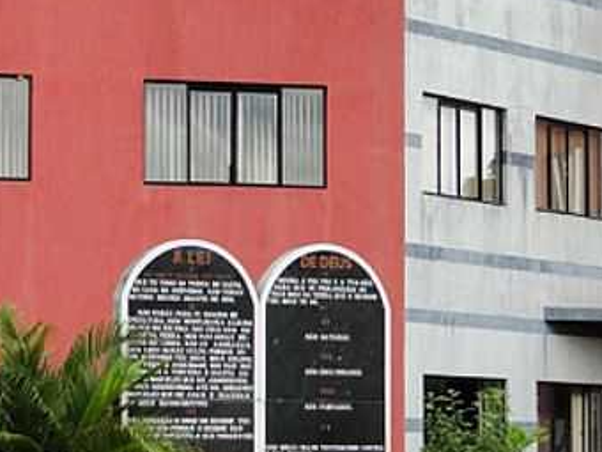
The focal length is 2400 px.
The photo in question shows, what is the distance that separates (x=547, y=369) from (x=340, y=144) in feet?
16.2

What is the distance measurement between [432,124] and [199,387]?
5224mm

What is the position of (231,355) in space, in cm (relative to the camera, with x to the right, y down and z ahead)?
(-90, 166, 3070)

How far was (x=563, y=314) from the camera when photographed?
1340 inches

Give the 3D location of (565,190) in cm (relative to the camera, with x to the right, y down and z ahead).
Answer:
(386, -52, 3488)

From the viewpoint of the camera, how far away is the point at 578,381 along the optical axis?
34.7 meters

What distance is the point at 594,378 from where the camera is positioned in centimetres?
3484

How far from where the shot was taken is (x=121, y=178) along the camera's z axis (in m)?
30.9

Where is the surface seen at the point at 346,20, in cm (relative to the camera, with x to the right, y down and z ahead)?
(60, -274, 3200)

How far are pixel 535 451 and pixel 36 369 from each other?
11.2m

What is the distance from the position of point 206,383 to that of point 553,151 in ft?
23.5

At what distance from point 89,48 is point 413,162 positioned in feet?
15.4

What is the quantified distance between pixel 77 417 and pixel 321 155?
8138mm

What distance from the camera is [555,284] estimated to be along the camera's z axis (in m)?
34.4

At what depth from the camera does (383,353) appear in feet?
104

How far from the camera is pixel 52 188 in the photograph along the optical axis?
100 ft

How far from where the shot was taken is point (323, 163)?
31.8 metres

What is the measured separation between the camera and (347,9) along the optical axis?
32019 mm
